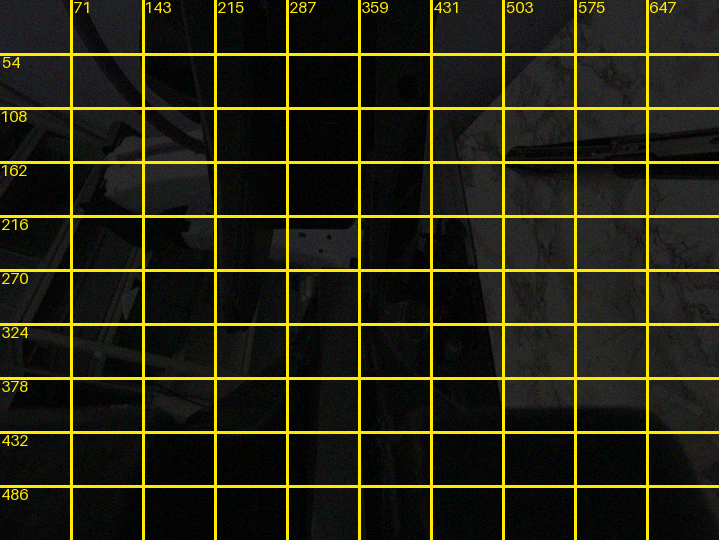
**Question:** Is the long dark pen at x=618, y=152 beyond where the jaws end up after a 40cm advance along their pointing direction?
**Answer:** no

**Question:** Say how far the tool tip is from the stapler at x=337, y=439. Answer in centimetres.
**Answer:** 4.5

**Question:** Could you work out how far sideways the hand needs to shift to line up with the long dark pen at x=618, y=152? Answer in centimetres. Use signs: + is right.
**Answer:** 23.6

